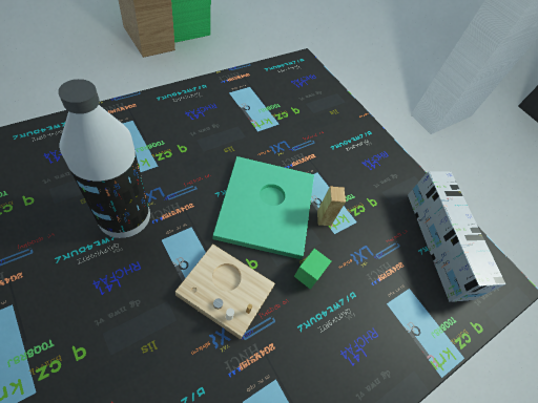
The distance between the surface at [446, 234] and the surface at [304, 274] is 8.3 inches.
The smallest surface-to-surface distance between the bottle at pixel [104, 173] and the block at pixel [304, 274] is 8.3 inches.
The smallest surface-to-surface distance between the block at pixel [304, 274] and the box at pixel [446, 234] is 6.6 inches.
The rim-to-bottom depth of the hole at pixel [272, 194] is 0.4 inches.
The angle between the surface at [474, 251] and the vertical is 90°.
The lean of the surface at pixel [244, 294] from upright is 90°.
